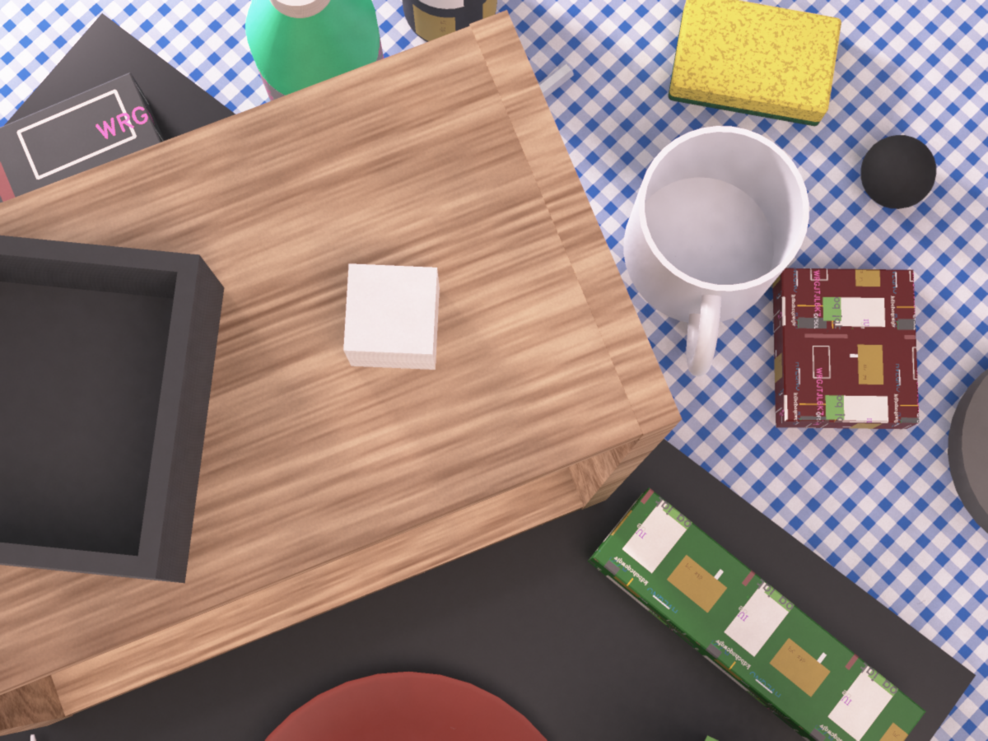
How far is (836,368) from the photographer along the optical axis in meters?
0.783

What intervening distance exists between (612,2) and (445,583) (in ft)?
1.114

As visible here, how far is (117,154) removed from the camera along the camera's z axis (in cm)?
78.9

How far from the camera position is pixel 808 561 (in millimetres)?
789

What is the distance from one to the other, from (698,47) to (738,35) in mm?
23

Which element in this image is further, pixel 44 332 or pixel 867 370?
pixel 867 370

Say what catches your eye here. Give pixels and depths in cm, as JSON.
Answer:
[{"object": "cube", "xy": [392, 316], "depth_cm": 46.9}, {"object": "mug", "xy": [714, 230], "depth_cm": 81.8}]

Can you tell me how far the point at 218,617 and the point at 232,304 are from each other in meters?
0.313

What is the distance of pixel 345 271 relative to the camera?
1.640ft

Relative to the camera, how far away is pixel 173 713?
0.773 m

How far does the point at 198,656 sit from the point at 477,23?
393 mm

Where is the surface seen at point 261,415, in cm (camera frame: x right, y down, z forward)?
(-7.7, 1.5, 49.1)

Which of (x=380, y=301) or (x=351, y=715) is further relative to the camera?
(x=351, y=715)

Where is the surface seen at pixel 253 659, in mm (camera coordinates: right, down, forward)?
(-126, 151, 778)

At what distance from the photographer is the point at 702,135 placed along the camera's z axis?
29.54 inches

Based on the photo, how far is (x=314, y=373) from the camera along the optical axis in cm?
49.4

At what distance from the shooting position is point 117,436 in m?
0.487

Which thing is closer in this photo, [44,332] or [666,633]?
[44,332]
